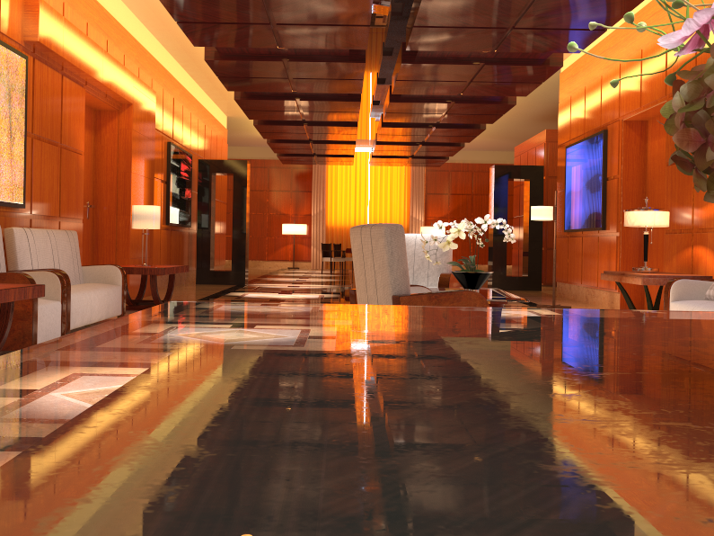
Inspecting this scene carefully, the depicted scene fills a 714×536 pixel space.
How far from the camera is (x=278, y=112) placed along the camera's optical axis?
1475 cm

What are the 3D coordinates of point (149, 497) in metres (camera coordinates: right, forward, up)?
(-0.07, 0.29, -0.08)

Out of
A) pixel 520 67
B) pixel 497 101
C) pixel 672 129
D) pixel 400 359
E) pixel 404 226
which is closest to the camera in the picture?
pixel 672 129

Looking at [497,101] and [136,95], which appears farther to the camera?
[497,101]

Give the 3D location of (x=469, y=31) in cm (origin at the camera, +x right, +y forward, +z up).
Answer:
(127, 899, 267)

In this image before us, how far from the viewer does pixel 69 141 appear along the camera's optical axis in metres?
8.86

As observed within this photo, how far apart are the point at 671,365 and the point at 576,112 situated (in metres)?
13.2

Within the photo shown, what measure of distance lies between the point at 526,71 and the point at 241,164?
6.73 metres

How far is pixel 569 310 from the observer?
1.22m

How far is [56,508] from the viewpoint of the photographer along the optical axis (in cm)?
27

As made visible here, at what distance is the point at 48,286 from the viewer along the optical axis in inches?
245

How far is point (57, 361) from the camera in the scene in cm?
60

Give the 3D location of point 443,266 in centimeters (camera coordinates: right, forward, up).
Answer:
(84, 774, 1)

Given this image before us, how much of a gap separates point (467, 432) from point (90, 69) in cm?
950

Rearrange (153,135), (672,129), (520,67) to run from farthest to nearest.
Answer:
(153,135) → (520,67) → (672,129)

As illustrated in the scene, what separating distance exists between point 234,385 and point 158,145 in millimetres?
13167

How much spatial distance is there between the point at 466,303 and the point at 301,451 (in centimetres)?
411

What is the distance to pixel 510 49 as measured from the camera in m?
9.78

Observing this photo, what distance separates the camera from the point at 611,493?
31 cm

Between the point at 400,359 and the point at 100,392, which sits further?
the point at 400,359

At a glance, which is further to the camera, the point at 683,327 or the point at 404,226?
the point at 404,226

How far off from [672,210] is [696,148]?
9379 millimetres

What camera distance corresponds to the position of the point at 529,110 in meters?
19.2
